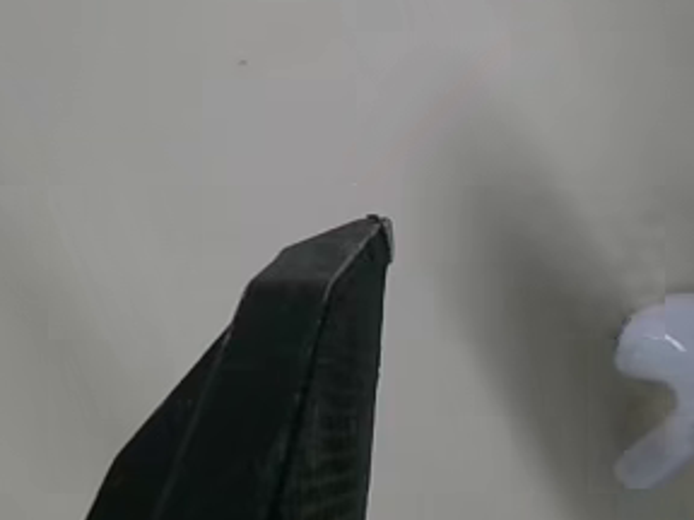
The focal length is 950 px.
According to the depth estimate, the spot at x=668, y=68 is 119 mm from the camera.
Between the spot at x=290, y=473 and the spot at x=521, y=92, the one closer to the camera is the spot at x=290, y=473.
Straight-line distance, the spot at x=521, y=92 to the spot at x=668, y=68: 20 mm.
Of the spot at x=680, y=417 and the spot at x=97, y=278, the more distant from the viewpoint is the spot at x=97, y=278.
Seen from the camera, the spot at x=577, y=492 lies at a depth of 130 mm.
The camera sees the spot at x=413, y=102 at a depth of 128 mm.
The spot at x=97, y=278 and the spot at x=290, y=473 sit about 86 mm from each other.
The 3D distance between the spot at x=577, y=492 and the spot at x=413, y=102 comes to 58 mm.
